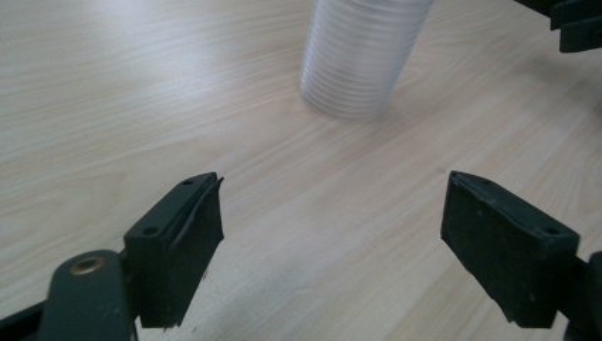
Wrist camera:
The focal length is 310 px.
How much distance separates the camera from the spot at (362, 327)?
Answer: approximately 13.7cm
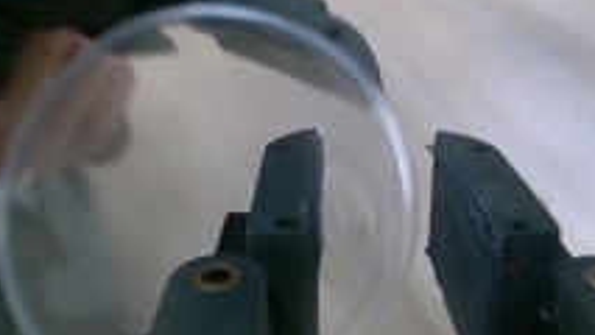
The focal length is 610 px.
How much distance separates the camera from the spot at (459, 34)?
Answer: approximately 22.7cm
